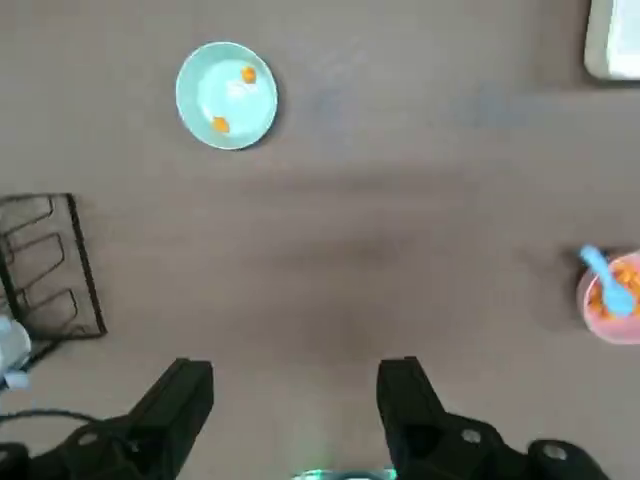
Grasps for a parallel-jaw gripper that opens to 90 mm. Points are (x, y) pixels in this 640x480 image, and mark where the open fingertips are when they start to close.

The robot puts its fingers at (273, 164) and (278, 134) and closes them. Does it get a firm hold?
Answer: No

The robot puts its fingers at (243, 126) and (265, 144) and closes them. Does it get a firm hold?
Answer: Yes

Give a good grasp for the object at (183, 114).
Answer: [[226, 155], [230, 124]]

